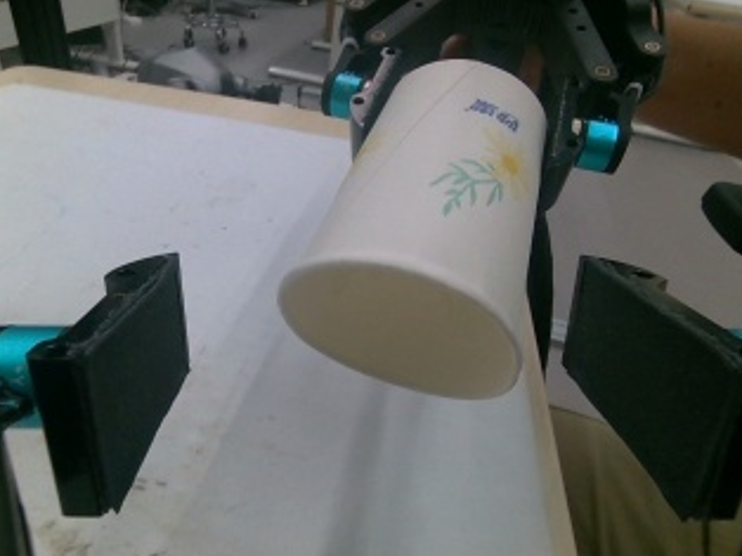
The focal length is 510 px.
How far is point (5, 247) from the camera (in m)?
0.310
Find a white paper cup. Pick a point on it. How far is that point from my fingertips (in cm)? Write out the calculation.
Where the fingertips would meet: at (374, 313), depth ≈ 11.4 cm
White paper cup: at (402, 294), depth ≈ 11.0 cm
Ahead = object depth - fingertip depth = 11.0 - 11.4 = -0.4 cm
Right of the fingertips ≈ 0.6 cm
Down from the fingertips ≈ -0.4 cm
Distance = √(ahead² + right² + down²) = √((-0.4)² + 0.6² + (-0.4)²) = 0.8 cm
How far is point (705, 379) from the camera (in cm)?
6.9
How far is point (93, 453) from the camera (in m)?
0.070
